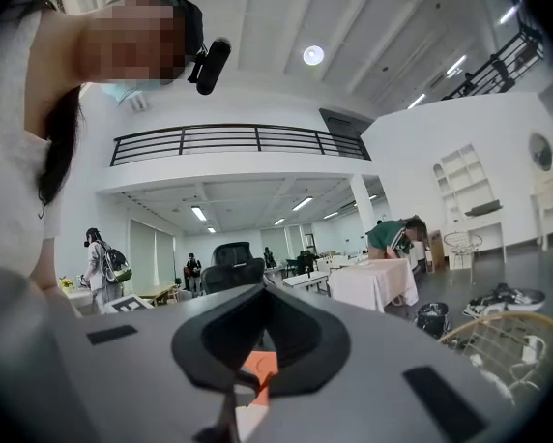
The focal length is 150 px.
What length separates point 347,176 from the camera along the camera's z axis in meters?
3.017

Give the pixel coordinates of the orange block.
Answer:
[259,365]

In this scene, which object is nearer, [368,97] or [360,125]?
[368,97]

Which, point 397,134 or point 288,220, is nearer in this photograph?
point 397,134

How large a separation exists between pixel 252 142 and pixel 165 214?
3.311 m

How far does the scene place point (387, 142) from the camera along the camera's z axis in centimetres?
271.1

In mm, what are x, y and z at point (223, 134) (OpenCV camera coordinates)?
(-1045, -1723, 2546)

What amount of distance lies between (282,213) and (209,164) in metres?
3.290

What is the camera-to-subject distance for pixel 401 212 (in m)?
2.666

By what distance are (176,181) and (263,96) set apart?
10.155ft

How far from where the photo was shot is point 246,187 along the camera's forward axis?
124.29 inches

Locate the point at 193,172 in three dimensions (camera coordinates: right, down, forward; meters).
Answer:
(-1.351, -0.795, 2.124)

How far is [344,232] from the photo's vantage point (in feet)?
17.966

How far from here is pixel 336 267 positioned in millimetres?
2829

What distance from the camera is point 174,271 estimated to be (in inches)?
201.67

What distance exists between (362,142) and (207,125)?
4016 millimetres

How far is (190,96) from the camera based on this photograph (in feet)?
8.377

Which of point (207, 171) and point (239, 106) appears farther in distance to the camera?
point (239, 106)
